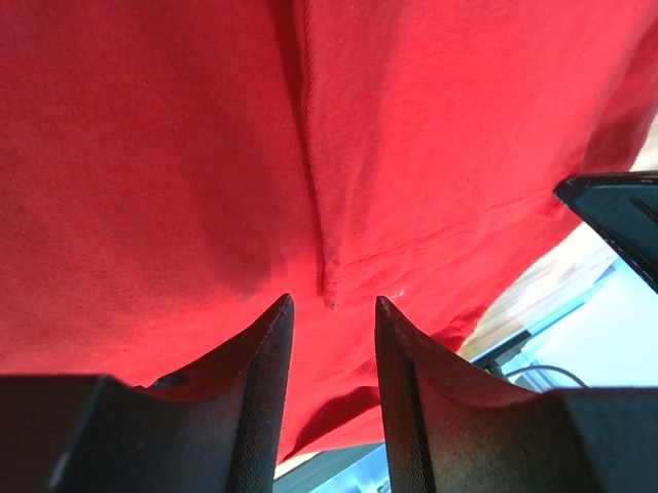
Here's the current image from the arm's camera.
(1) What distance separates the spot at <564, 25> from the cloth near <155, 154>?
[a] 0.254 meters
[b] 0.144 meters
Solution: b
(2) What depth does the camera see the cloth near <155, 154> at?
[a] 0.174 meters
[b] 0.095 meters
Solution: b
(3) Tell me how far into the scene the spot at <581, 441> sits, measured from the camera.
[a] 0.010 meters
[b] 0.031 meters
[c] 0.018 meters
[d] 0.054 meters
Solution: b
